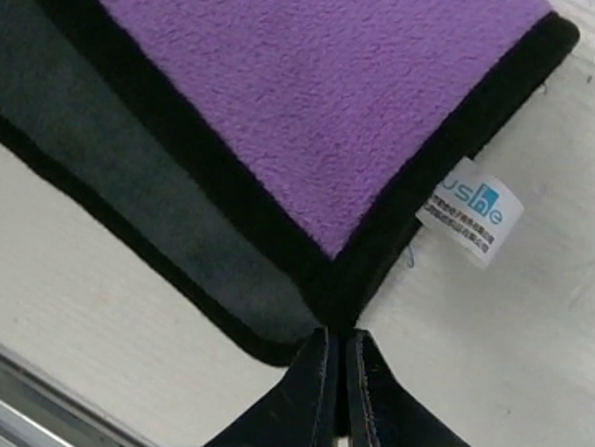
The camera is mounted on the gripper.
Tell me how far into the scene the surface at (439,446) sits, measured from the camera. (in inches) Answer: 3.2 inches
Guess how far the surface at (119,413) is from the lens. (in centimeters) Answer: 28.1 centimeters
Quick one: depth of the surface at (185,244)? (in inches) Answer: 9.9 inches
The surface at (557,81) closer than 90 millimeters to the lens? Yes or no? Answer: no
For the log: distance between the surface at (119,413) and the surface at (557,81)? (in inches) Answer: 8.6 inches
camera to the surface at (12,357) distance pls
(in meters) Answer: 0.297 meters
